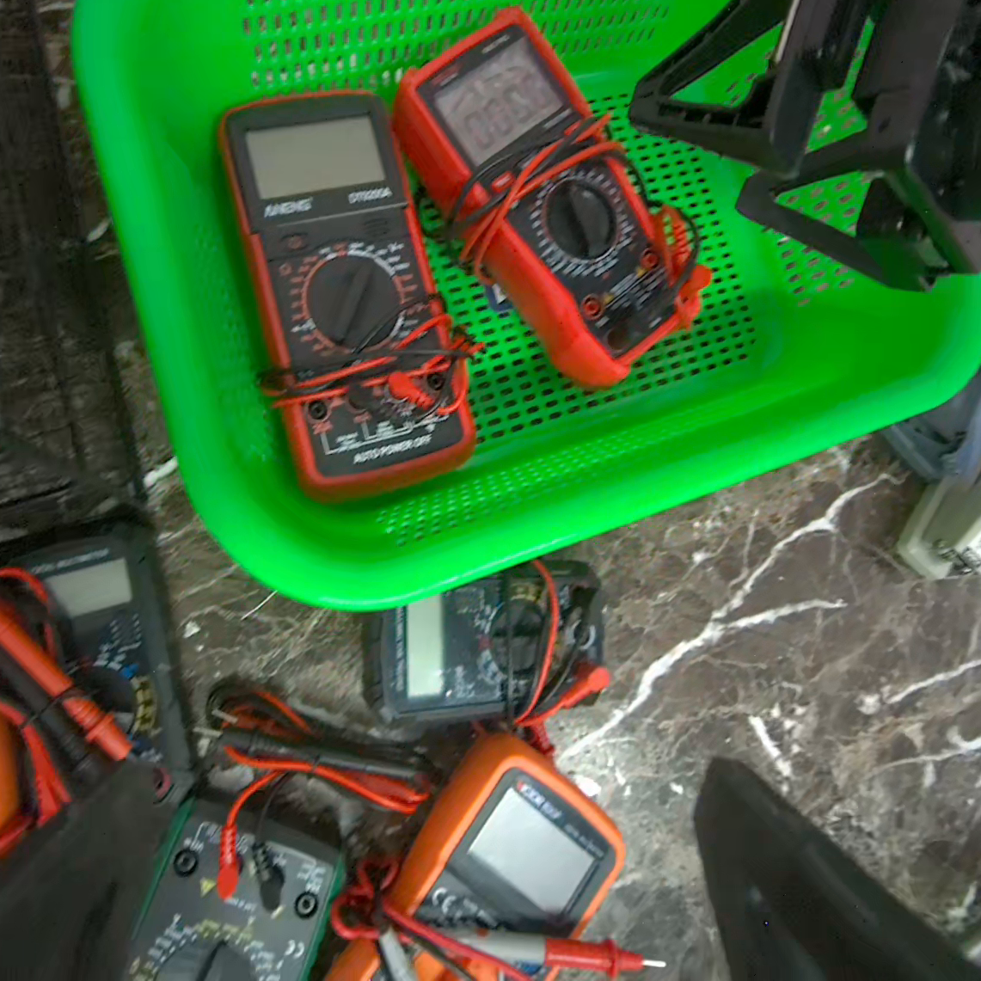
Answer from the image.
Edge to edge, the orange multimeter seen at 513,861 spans 8.6 centimetres.
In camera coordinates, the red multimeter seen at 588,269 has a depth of 27.8 centimetres.
